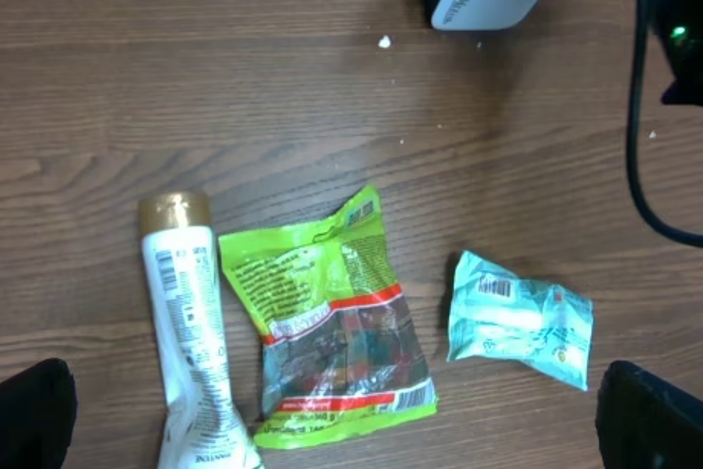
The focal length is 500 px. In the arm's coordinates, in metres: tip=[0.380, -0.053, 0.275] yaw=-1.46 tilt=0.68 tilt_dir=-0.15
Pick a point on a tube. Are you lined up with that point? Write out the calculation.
Tube: at (210, 456)
Where the gripper would land if it went straight down: (250, 330)
Gap right in the image ≈ -0.023 m
Gap up in the image ≈ -0.074 m
Image right, in the arm's axes = (cos(yaw), sin(yaw)) = (cos(-1.46), sin(-1.46)) = (0.111, -0.994)
Image up, in the arm's axes = (-sin(yaw), cos(yaw)) = (0.994, 0.111)
Move = gap right * image right + gap up * image up = -0.023 * (0.111, -0.994) + (-0.074) * (0.994, 0.111) = (-0.076, 0.015) m
Target = tip + move = (0.380, -0.053) + (-0.076, 0.015) = (0.304, -0.038) m
Distance to move = sqrt((-0.076)^2 + 0.015^2) = 0.077 m
Lined up (within 0.02 m)? 0.077 >= 0.02, so no
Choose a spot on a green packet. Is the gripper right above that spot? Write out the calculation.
Green packet: at (349, 387)
Where the gripper would land if it went straight down: (250, 330)
Gap right in the image ≈ 0.067 m
Gap up in the image ≈ -0.036 m
Image right, in the arm's axes = (cos(yaw), sin(yaw)) = (cos(-1.46), sin(-1.46)) = (0.111, -0.994)
Image up, in the arm's axes = (-sin(yaw), cos(yaw)) = (0.994, 0.111)
Move = gap right * image right + gap up * image up = 0.067 * (0.111, -0.994) + (-0.036) * (0.994, 0.111) = (-0.028, -0.071) m
Target = tip + move = (0.380, -0.053) + (-0.028, -0.071) = (0.352, -0.124) m
Distance to move = sqrt((-0.028)^2 + (-0.071)^2) = 0.076 m
Lined up (within 0.02 m)? 0.076 >= 0.02, so no
